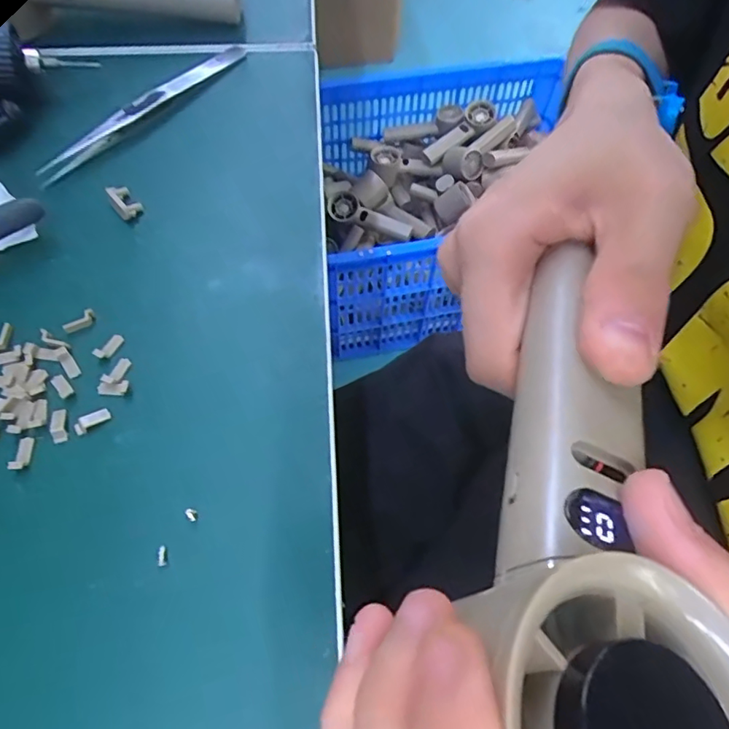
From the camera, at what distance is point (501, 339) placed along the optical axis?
6.27 inches

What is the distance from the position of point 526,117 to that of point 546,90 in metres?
0.05

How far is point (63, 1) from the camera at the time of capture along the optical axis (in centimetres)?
27.9

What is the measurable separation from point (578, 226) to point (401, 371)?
0.627 ft

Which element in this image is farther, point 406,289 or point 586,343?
point 406,289

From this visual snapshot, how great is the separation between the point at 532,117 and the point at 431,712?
1.11 m

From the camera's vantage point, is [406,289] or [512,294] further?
[406,289]

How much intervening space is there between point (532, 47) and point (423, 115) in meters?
0.70

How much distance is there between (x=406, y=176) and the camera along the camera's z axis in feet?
3.30

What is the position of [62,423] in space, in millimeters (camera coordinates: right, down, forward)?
(-107, 21, 186)

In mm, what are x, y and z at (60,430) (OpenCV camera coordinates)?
(-107, 23, 185)

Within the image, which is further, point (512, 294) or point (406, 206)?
point (406, 206)

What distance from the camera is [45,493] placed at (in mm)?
177

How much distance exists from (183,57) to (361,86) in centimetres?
77.0

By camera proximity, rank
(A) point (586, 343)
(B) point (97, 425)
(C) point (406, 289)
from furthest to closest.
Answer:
(C) point (406, 289) → (B) point (97, 425) → (A) point (586, 343)

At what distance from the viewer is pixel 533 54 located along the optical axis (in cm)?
151.9

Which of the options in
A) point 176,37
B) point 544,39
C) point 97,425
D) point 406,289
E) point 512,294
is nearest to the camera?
point 512,294

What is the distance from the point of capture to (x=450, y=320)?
970 millimetres

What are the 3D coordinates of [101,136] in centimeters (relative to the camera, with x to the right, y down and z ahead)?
(-12.2, -10.6, 24.4)

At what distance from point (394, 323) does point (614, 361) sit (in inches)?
32.61

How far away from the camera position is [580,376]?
135 mm

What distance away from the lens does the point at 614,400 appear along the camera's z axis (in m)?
0.13

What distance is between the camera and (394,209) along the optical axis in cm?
100.1
